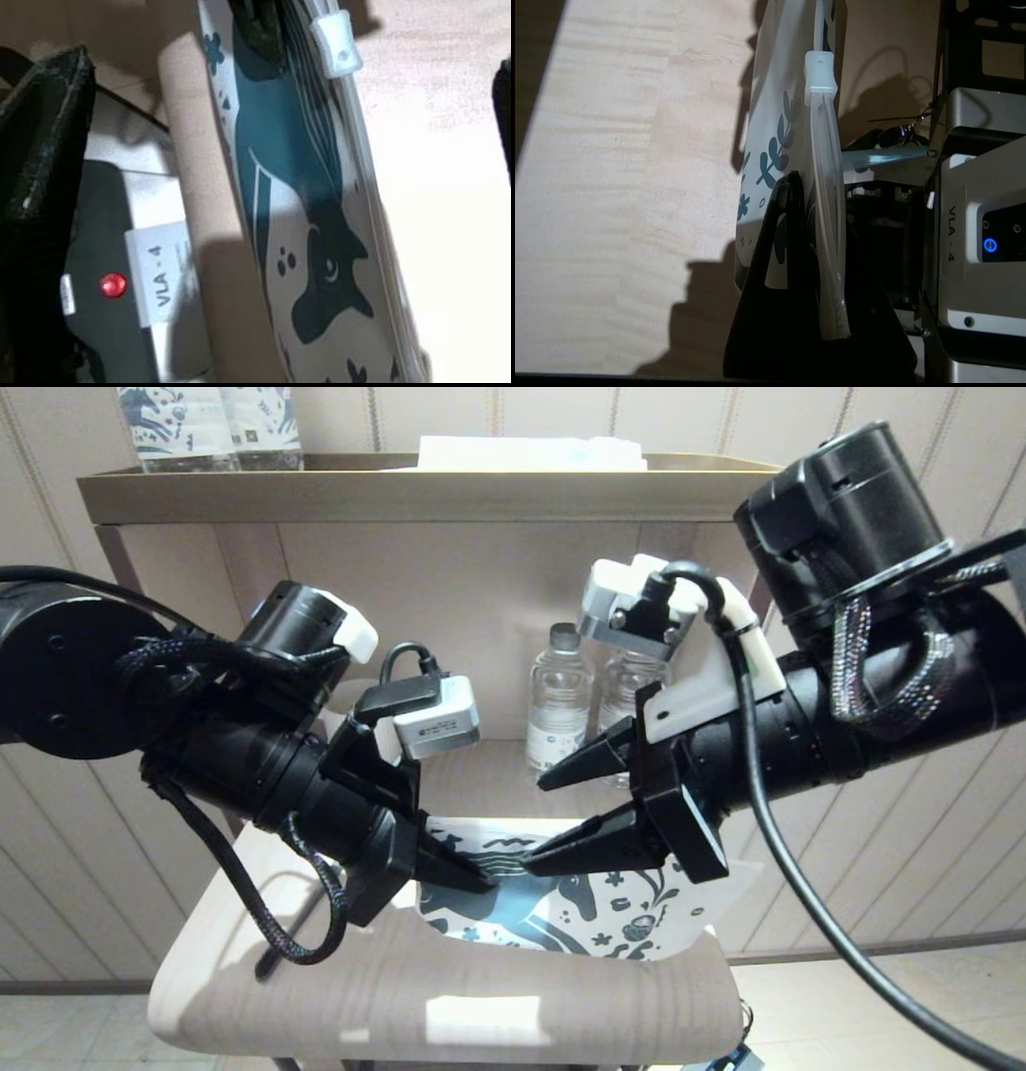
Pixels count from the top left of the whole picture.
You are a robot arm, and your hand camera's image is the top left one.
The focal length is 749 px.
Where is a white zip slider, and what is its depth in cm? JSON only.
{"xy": [334, 44], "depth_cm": 14.3}
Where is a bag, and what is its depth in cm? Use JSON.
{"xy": [322, 224], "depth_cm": 17.0}
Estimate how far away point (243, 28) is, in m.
0.19
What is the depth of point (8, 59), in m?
0.89
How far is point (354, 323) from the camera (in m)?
0.16
